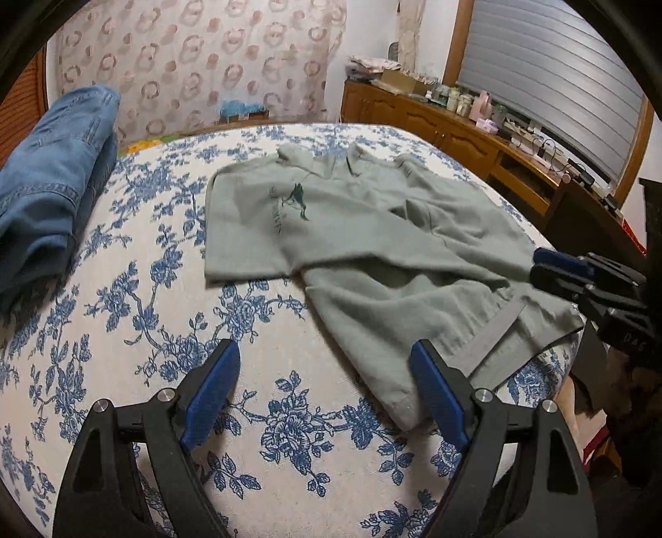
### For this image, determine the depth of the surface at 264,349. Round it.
12 centimetres.

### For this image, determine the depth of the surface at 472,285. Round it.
15 centimetres.

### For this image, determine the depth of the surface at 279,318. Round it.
14 centimetres.

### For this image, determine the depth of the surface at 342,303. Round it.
14 centimetres.

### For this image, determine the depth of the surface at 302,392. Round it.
11 centimetres.

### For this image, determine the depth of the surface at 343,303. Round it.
14 centimetres.

